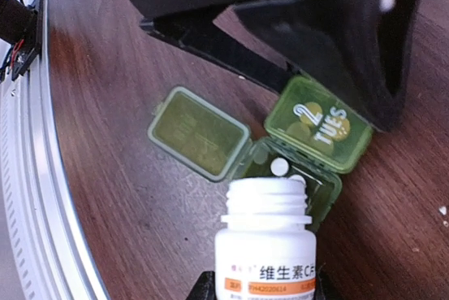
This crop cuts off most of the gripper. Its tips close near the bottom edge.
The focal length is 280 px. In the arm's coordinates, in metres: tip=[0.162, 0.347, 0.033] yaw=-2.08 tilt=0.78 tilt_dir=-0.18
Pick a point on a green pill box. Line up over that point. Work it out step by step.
Green pill box: pixel (320, 126)
Spot straight below the gripper: (267, 286)
Offset right in the picture ≈ 0.023 m
Offset up in the picture ≈ 0.059 m
Picture right, in the arm's axes = (cos(yaw), sin(yaw)) = (cos(-2.08), sin(-2.08)) = (-0.487, -0.873)
Picture up, in the arm's axes = (-sin(yaw), cos(yaw)) = (0.873, -0.487)
Move = offset right · picture right + offset up · picture up = 0.023 · (-0.487, -0.873) + 0.059 · (0.873, -0.487) = (0.040, -0.049) m
Goal = tip + move = (0.162, 0.347) + (0.040, -0.049) = (0.202, 0.298) m
Length of the move = √(0.040² + (-0.049)²) = 0.063 m
Lined up already (within 0.02 m)? 0.063 ≥ 0.02, so no
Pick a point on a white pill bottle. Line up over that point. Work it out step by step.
White pill bottle: pixel (263, 258)
Spot straight below the gripper: (267, 286)
Offset right in the picture ≈ 0.007 m
Offset up in the picture ≈ 0.013 m
Picture right, in the arm's axes = (cos(yaw), sin(yaw)) = (cos(-2.08), sin(-2.08)) = (-0.487, -0.873)
Picture up, in the arm's axes = (-sin(yaw), cos(yaw)) = (0.873, -0.487)
Move = offset right · picture right + offset up · picture up = 0.007 · (-0.487, -0.873) + 0.013 · (0.873, -0.487) = (0.008, -0.012) m
Goal = tip + move = (0.162, 0.347) + (0.008, -0.012) = (0.170, 0.335) m
Length of the move = √(0.008² + (-0.012)²) = 0.014 m
Lined up already (within 0.02 m)? 0.014 < 0.02, so yes
